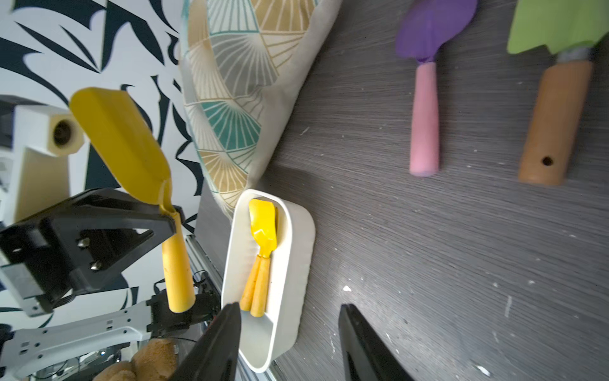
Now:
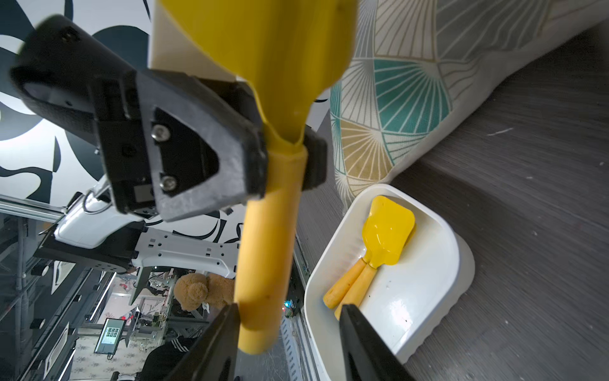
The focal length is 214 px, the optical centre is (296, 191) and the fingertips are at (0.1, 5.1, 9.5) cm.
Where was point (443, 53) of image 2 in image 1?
[233, 92]
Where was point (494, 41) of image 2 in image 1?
[257, 81]
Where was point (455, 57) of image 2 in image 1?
[241, 94]
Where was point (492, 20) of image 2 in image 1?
[249, 70]
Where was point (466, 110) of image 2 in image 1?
[277, 123]
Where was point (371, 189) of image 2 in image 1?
[243, 196]
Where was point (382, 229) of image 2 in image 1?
[262, 224]
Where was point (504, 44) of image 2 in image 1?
[264, 82]
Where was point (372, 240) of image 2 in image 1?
[260, 236]
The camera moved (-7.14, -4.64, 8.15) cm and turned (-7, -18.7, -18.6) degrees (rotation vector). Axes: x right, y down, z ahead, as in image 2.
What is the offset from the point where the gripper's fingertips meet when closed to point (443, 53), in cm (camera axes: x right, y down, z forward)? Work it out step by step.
Same point in image 1: (233, 92)
Lens distortion: small
With the camera's turn undone = (233, 92) rotated by (7, 18.7, 18.6) degrees = (342, 56)
Parallax in x = 342 − 443 = -101 px
Pixels from centre = 342 − 296 = 46 px
Depth = (focal length × move right − pixels from centre × move ahead) ÷ parallax = (214 × (-7.14) − 46 × 8.15) ÷ (-101) = (-1527.96 − 374.9) ÷ (-101) = -1902.86 ÷ (-101) = 18.8 cm
Right of the camera ≈ 13.1 cm
Down from the camera ≈ -11.4 cm
From the fingertips = (right, down, depth) − fingertips = (13.1, -11.4, 18.8) − (0.1, 5.1, 9.5) = (13.0, -16.5, 9.3) cm
Between the fingers? no
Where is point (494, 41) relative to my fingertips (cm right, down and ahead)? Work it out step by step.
Same point in image 1: (257, 81)
Lens distortion: small
With the camera's turn undone = (257, 81) rotated by (7, 18.7, 18.6) degrees = (372, 47)
Parallax in x = 372 − 494 = -122 px
Pixels from centre = 372 − 296 = 76 px
Depth = (focal length × move right − pixels from centre × move ahead) ÷ parallax = (214 × (-7.14) − 76 × 8.15) ÷ (-122) = (-1527.96 − 619.4) ÷ (-122) = -2147.36 ÷ (-122) = 17.6 cm
Right of the camera ≈ 16.4 cm
Down from the camera ≈ -11.5 cm
From the fingertips = (right, down, depth) − fingertips = (16.4, -11.5, 17.6) − (0.1, 5.1, 9.5) = (16.3, -16.6, 8.1) cm
Between the fingers? no
